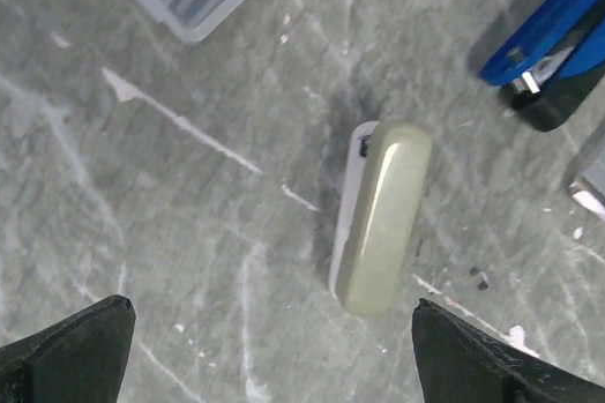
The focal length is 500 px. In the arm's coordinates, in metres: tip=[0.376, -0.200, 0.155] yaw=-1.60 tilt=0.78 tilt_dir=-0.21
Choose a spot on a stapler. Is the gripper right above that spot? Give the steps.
Stapler: pixel (549, 66)
Spot straight below the gripper: (239, 250)
Error right in the picture ≈ 0.176 m
Error up in the picture ≈ 0.107 m
Picture right, in the arm's axes = (cos(yaw), sin(yaw)) = (cos(-1.60), sin(-1.60)) = (-0.029, -1.000)
Picture up, in the arm's axes = (-sin(yaw), cos(yaw)) = (1.000, -0.029)
Move = error right * picture right + error up * picture up = 0.176 * (-0.029, -1.000) + 0.107 * (1.000, -0.029) = (0.102, -0.179) m
Goal = tip + move = (0.376, -0.200) + (0.102, -0.179) = (0.478, -0.379) m
Length of the move = sqrt(0.102^2 + (-0.179)^2) = 0.206 m
Lined up (within 0.02 m)? 0.206 >= 0.02, so no
